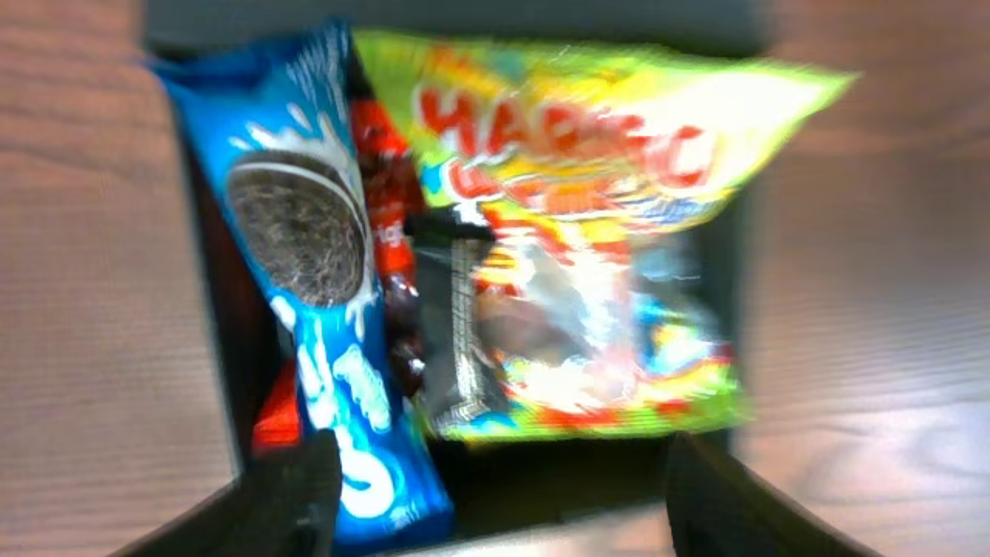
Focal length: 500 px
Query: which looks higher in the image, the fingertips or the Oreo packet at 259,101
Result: the Oreo packet at 259,101
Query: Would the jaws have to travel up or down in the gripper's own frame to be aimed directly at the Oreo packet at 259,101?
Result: up
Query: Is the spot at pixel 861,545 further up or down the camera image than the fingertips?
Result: down
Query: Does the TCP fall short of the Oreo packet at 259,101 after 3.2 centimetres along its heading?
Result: yes
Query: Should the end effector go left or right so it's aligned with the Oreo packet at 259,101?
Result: left
